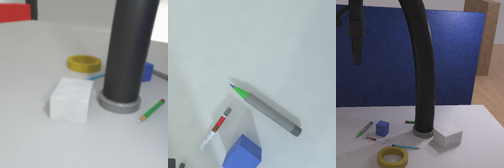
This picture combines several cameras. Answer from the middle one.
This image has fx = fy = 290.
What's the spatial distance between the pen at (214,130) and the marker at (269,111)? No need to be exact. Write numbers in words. Eight centimetres
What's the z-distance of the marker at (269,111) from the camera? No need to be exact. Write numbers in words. Forty-one centimetres
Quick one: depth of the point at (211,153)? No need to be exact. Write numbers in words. Forty-four centimetres
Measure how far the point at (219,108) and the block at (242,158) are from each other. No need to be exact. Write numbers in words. Eight centimetres
